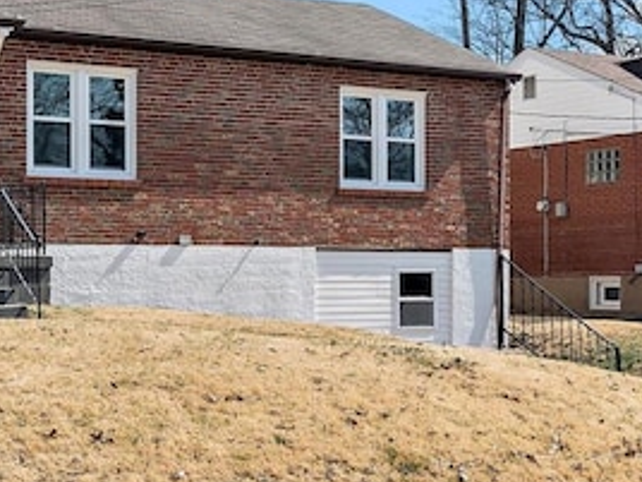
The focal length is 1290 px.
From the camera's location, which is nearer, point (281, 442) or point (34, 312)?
point (281, 442)

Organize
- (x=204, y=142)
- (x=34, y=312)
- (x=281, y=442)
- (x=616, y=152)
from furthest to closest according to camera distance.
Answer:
1. (x=616, y=152)
2. (x=204, y=142)
3. (x=34, y=312)
4. (x=281, y=442)

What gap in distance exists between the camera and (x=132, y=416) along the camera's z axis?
907 cm

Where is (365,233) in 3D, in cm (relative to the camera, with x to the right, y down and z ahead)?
(65, -11, 1946)

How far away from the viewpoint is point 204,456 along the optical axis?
337 inches

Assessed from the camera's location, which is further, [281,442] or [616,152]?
[616,152]

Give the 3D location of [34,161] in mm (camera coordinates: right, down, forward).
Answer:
(-3749, -1033, 16622)

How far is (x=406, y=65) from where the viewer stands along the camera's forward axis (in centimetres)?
1967

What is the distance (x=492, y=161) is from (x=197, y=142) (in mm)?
5343

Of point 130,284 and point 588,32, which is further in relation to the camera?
point 588,32

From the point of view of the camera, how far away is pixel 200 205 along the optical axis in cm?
1784

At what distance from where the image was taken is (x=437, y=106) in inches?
798

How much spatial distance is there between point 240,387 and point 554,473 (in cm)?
240

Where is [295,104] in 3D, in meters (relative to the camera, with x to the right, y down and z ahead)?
(-0.37, -1.99, 18.81)

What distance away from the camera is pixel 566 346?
21.2 meters

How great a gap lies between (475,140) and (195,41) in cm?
522

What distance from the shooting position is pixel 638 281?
28.0 meters

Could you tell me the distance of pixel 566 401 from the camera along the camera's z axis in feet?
36.5

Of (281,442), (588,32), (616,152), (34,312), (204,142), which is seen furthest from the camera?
(588,32)

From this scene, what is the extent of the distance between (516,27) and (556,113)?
12.3m

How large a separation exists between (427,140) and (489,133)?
1.26 metres

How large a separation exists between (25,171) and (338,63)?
5.20 meters

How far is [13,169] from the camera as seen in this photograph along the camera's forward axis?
16290 mm
